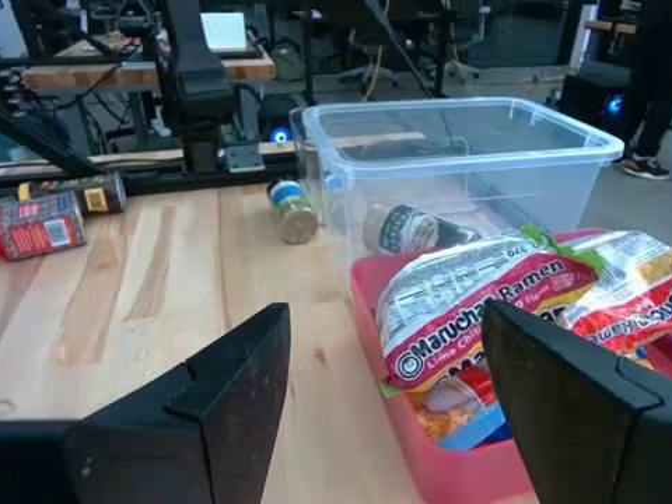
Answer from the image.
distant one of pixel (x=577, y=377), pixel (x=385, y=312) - pixel (x=385, y=312)
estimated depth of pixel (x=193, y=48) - 58.2 cm
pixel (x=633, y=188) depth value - 254.3 cm
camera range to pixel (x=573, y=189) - 39.8 cm
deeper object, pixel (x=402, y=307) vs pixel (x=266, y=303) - pixel (x=266, y=303)
